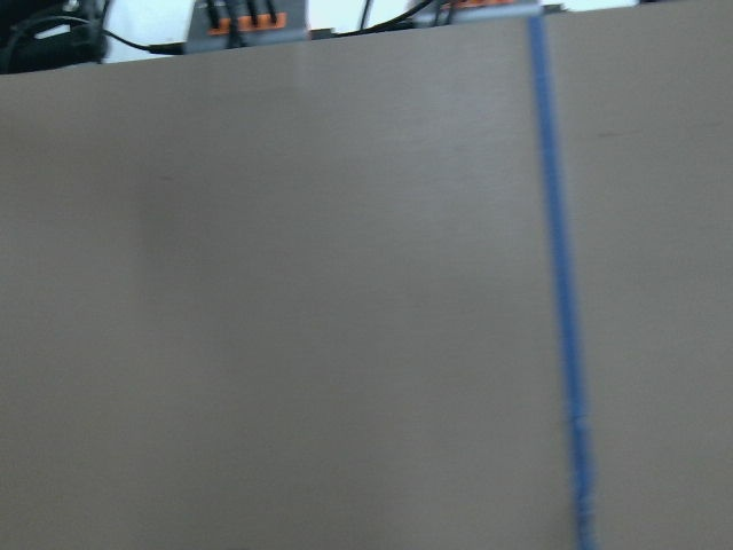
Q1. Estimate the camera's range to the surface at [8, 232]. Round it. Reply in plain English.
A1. Along the camera's viewing axis, the surface at [8, 232] is 0.30 m out.

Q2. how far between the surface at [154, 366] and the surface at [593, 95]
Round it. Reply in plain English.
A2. A string stretched from the surface at [154, 366] to the surface at [593, 95] would measure 0.29 m.

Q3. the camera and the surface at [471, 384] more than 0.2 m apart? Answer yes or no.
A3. yes

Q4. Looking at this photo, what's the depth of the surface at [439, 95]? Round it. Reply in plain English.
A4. The distance between the lens and the surface at [439, 95] is 0.31 m.

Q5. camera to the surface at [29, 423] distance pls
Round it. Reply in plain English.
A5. The estimated depth of the surface at [29, 423] from the camera is 0.27 m.

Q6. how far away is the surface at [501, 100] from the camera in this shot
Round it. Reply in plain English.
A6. The z-distance from the camera to the surface at [501, 100] is 0.30 m.

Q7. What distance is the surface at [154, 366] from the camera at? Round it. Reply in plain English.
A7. The camera sees the surface at [154, 366] at a depth of 0.28 m.

